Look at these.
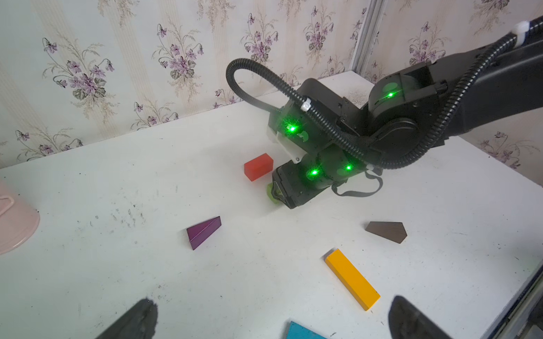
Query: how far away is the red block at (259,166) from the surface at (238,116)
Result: 22.6 cm
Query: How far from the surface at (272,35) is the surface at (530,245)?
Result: 75.2 cm
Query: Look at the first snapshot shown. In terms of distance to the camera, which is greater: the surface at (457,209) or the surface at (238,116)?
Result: the surface at (238,116)
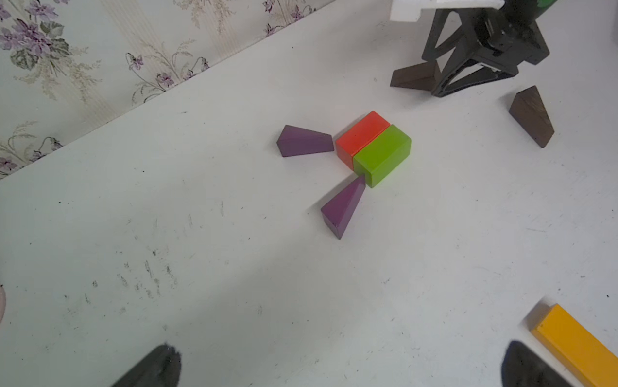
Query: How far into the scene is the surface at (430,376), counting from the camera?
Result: 26.8 cm
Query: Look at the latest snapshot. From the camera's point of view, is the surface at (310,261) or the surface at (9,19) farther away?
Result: the surface at (9,19)
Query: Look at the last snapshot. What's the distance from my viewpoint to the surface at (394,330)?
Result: 28.9 cm
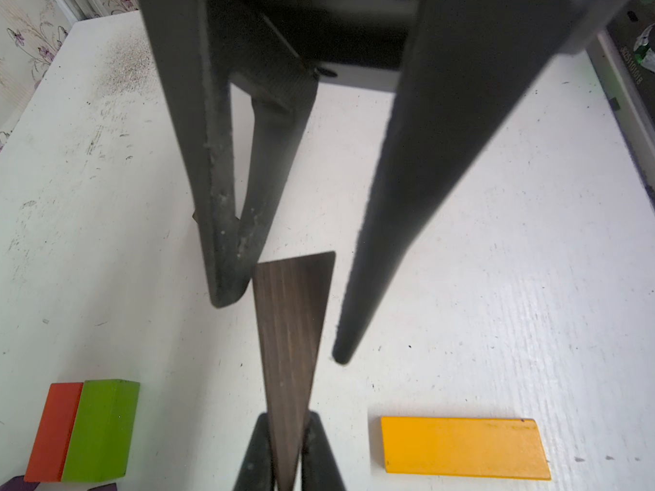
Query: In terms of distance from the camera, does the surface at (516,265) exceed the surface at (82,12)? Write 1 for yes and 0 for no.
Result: 0
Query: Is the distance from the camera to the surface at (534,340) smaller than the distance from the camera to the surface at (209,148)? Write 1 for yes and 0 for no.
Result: 0
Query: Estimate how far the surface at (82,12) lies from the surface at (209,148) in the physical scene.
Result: 76.6 cm
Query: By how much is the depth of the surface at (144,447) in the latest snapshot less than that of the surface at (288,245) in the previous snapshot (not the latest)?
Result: 11.4 cm
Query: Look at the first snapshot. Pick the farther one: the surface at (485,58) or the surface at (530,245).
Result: the surface at (530,245)
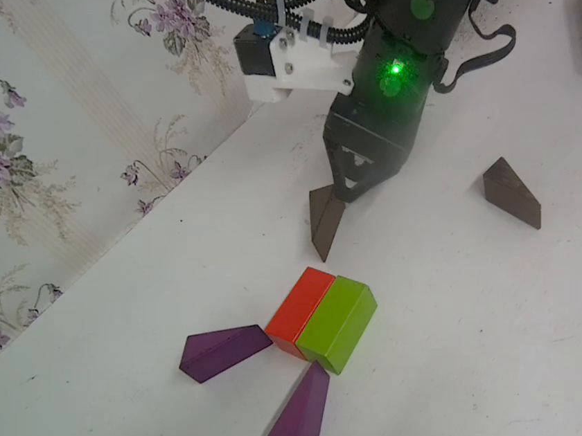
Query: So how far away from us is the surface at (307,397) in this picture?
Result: 32.0 cm
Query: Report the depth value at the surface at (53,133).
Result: 54.2 cm
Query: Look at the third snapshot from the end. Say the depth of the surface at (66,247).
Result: 39.7 cm
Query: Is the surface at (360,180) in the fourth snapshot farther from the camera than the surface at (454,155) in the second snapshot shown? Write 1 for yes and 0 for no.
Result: 1
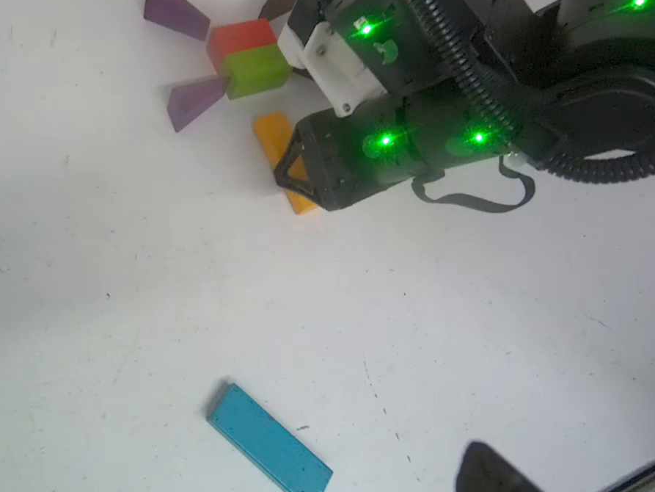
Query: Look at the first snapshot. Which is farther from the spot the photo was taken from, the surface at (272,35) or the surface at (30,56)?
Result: the surface at (272,35)
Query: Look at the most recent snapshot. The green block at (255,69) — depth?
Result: 43.8 cm
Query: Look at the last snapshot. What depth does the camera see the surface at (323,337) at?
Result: 41.6 cm
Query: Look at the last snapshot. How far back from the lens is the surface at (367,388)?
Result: 42.0 cm
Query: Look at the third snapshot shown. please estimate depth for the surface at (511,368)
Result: 23.8 cm
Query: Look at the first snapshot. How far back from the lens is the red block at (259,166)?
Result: 50.1 cm
